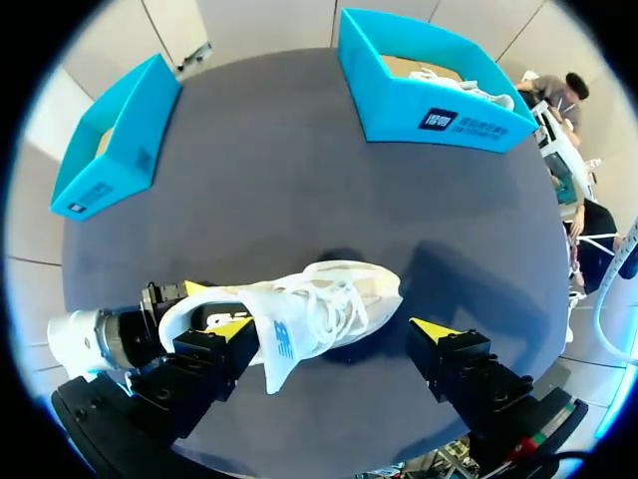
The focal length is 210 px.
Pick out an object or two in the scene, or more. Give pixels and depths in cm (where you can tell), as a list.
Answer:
- shoe [329, 310]: 18.6 cm
- tongue [274, 350]

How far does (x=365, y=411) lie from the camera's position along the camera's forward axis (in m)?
0.260

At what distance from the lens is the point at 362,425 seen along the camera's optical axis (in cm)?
25.5

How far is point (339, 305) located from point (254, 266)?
5.75 inches

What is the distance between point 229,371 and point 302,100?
41.0 centimetres

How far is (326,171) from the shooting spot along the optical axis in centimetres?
30.4

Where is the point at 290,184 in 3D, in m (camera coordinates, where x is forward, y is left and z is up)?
(0.297, 0.062, 0.091)

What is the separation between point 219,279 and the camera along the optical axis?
0.271m

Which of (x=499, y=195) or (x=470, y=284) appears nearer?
(x=470, y=284)

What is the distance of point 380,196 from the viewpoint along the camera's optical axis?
30.6 cm

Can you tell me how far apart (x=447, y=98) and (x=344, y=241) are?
257mm

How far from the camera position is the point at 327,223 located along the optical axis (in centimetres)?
29.4

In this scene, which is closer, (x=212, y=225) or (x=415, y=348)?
(x=415, y=348)

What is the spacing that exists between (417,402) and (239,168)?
19.38 inches

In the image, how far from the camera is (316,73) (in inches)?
13.16

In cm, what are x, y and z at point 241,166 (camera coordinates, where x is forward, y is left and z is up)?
(29.5, 14.5, 12.6)

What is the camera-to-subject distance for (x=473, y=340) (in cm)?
7.2

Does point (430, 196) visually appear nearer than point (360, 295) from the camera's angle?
No
